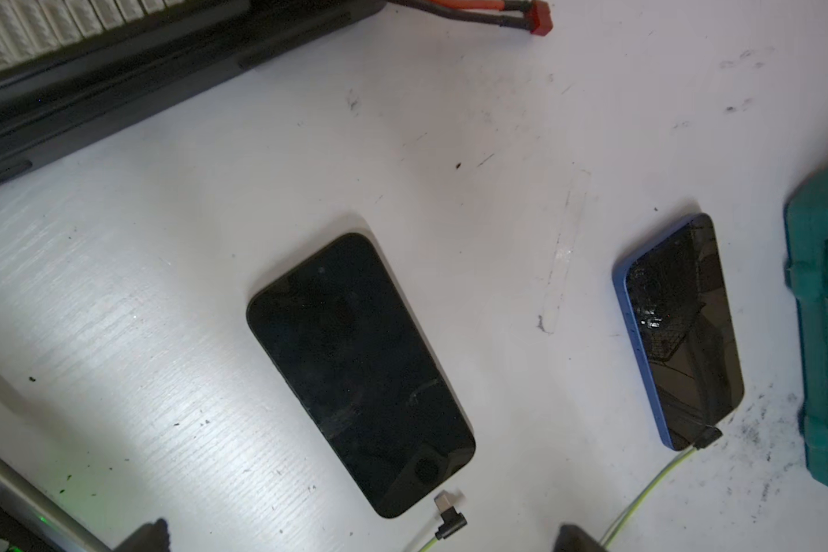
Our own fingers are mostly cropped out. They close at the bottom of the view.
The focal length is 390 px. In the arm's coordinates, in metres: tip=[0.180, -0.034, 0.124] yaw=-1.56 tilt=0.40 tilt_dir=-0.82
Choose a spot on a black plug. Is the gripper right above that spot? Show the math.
Black plug: at (453, 519)
Spot straight below the gripper: (298, 390)
Error right in the picture ≈ 0.090 m
Error up in the picture ≈ -0.087 m
Picture right, in the arm's axes = (cos(yaw), sin(yaw)) = (cos(-1.56), sin(-1.56)) = (0.011, -1.000)
Picture up, in the arm's axes = (-sin(yaw), cos(yaw)) = (1.000, 0.011)
Move = error right × picture right + error up × picture up = 0.090 × (0.011, -1.000) + (-0.087) × (1.000, 0.011) = (-0.086, -0.091) m
New position = tip + move = (0.180, -0.034) + (-0.086, -0.091) = (0.094, -0.125) m
Length of the move = √((-0.086)² + (-0.091)²) = 0.125 m
Lined up (within 0.02 m)? 0.125 ≥ 0.02, so no
